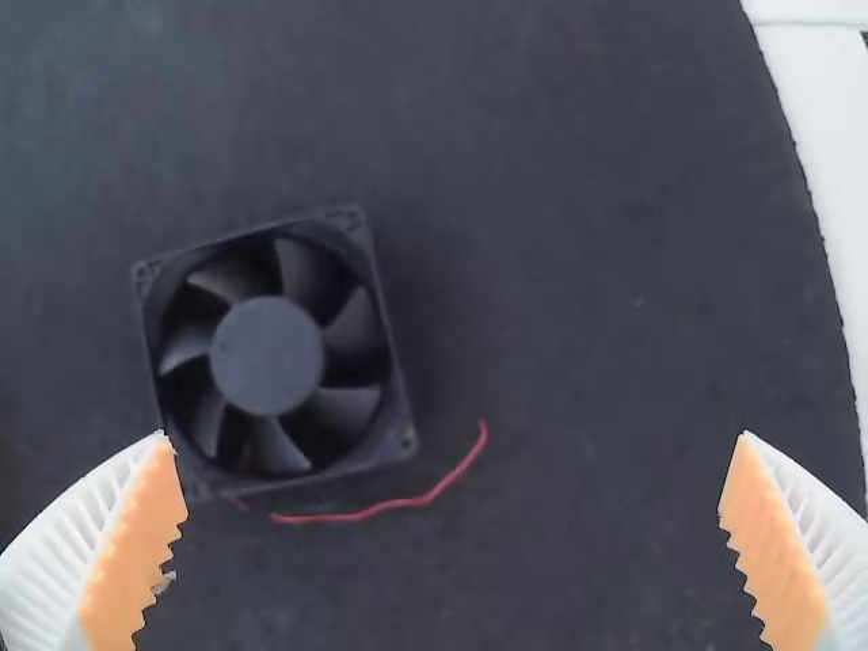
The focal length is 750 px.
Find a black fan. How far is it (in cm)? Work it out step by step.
Pixel: (269, 342)
Edge pixels: (244, 236), (300, 478)
Size in the image = sqrt((300 - 244)**2 + (478 - 236)**2) = 248 px
Actual size ~ 9.1 cm
Distance from the camera = focal length * actual size / size in the image = 750 * 9.1 / 248 = 27.5 cm
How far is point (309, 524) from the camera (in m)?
0.285
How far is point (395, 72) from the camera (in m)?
0.305
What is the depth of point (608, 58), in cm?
30.6
